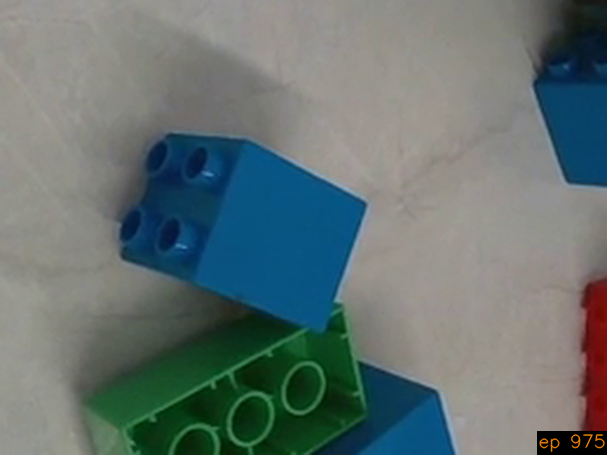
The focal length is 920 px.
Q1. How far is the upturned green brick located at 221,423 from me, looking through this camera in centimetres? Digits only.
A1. 20.8

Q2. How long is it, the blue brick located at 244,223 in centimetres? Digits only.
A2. 5.0

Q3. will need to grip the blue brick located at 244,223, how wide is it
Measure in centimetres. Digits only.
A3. 3.2

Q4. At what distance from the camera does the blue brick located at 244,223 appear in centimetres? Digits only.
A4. 19.2

